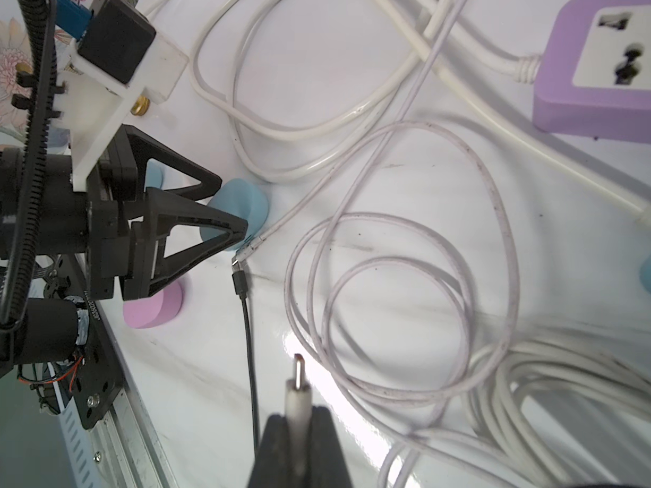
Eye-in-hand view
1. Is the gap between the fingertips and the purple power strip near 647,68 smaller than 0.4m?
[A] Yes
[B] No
[A] Yes
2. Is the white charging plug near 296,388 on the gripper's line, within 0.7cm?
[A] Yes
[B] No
[B] No
